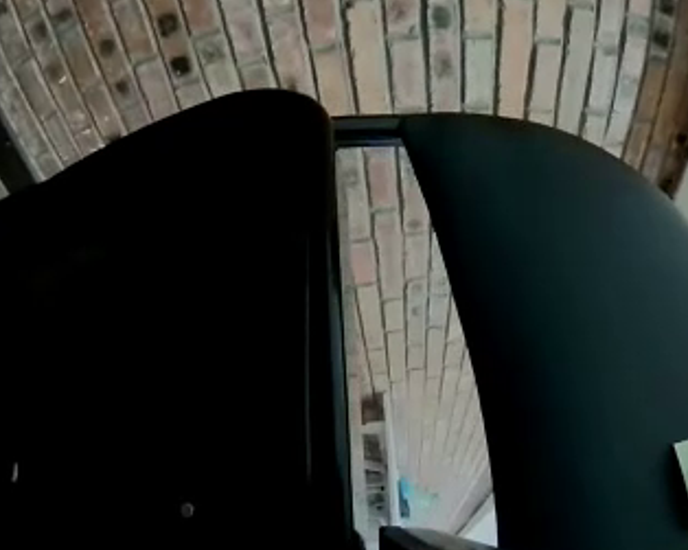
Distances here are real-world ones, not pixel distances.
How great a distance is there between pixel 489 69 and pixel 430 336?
640 millimetres

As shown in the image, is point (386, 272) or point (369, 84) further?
point (386, 272)

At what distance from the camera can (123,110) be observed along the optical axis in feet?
1.743

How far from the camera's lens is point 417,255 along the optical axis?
728 mm

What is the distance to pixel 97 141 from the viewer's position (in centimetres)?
55.7

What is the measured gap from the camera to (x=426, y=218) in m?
0.674

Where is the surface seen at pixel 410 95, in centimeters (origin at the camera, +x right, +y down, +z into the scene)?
(10.4, -29.9, 53.6)

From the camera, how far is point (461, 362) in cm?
96.1

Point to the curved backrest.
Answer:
(608, 360)

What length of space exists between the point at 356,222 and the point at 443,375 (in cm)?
60.7

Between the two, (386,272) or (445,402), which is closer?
(386,272)

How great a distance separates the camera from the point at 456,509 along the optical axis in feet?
7.294

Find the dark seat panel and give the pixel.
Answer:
(147,470)

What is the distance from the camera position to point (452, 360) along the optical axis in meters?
0.952

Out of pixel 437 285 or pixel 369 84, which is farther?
pixel 437 285

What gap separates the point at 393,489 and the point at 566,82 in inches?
42.14

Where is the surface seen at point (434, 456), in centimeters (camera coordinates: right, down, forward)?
(45.6, 89.0, 143.6)

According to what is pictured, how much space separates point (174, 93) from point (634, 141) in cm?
83.8

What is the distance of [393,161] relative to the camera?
60.4 cm
